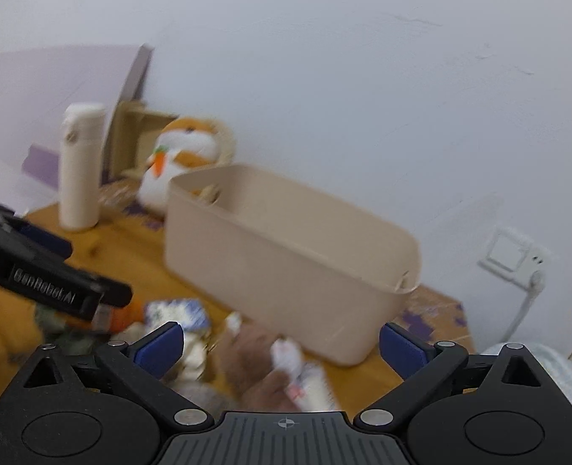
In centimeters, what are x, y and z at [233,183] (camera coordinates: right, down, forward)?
(-8.2, -7.8, 48.6)

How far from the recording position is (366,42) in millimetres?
465

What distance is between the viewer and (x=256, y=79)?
547 mm

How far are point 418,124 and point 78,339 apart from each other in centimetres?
55.8

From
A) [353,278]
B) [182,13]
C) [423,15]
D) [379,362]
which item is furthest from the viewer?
[182,13]

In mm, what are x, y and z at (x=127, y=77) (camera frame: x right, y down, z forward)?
(-340, -341, 559)

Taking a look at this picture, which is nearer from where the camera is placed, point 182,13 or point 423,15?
point 423,15

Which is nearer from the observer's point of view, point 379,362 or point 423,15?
point 379,362

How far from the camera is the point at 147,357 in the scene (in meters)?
0.090

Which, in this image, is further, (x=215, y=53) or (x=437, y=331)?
(x=215, y=53)

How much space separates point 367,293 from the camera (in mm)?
266

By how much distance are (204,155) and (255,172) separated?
85mm

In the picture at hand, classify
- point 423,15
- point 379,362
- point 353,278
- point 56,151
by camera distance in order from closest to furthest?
point 353,278 < point 379,362 < point 423,15 < point 56,151

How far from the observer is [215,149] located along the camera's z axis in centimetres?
47.3

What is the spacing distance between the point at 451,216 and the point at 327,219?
0.791ft

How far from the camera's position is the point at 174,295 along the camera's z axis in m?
0.351

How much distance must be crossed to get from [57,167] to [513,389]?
0.886 meters

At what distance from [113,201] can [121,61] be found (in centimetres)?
33.3

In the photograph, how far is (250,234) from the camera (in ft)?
0.952

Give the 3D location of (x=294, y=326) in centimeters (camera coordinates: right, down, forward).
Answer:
(0.8, 9.6, 31.4)

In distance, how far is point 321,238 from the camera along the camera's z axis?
1.592 feet

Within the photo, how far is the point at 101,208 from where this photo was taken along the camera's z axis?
18.85 inches

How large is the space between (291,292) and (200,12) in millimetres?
601
